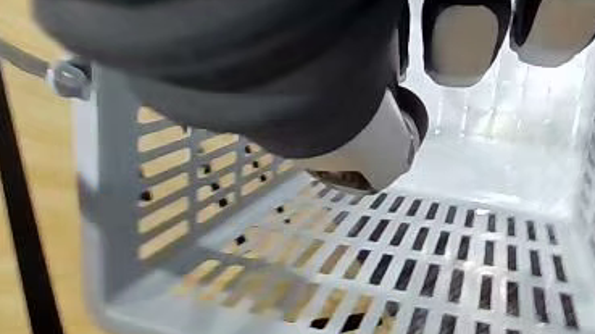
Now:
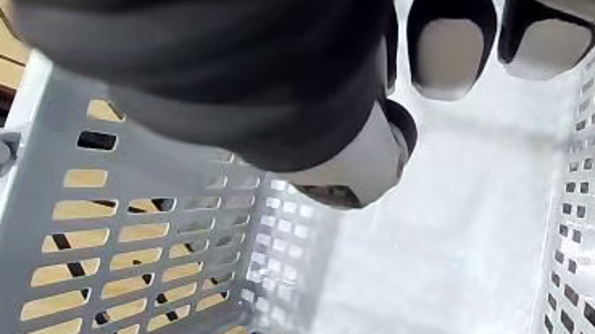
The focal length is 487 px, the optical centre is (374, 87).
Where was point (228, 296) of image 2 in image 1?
hidden
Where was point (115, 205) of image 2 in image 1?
hidden
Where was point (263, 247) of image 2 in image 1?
hidden
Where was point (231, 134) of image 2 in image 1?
on the gripper
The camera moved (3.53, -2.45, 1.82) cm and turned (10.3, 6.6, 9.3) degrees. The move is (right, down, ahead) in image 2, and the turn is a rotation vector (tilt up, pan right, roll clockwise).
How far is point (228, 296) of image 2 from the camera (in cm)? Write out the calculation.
Match in image 1: hidden, so can't triangulate
Estimated depth ≈ 34.0 cm
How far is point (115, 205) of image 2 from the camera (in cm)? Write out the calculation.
Match in image 1: hidden, so can't triangulate
Estimated depth ≈ 25.0 cm
